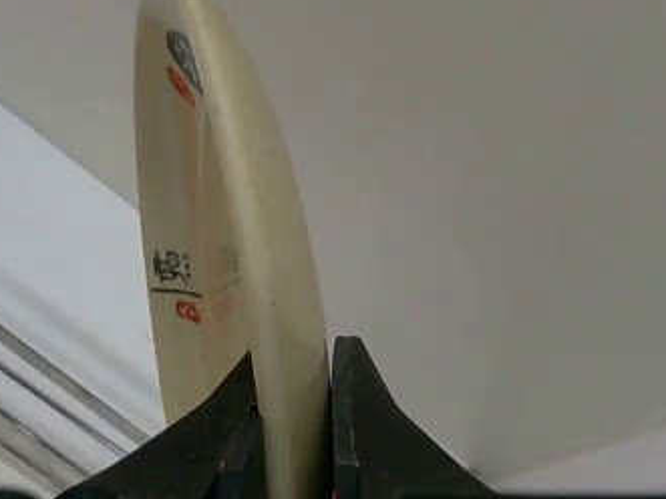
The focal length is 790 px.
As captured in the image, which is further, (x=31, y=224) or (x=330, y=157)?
(x=31, y=224)

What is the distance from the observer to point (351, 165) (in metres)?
0.490

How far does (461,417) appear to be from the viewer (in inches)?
24.91

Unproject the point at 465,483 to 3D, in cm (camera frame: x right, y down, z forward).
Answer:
(1.3, 2.3, 7.9)

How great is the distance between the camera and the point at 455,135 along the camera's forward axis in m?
0.447

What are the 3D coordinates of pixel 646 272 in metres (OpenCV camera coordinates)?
(0.186, 0.014, 0.465)

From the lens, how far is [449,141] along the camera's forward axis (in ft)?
1.480

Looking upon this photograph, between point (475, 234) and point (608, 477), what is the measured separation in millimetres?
219

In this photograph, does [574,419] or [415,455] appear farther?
[574,419]

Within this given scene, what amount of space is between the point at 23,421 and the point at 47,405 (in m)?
0.017

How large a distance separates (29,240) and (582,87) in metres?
0.363

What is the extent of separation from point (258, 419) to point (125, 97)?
1.480 feet

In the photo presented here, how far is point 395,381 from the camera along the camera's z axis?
2.069 feet

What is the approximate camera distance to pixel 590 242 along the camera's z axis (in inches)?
18.33

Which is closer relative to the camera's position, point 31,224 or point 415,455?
point 415,455

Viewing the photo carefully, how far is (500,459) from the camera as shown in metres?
0.655

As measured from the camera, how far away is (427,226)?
503 millimetres

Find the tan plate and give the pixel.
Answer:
(214, 238)
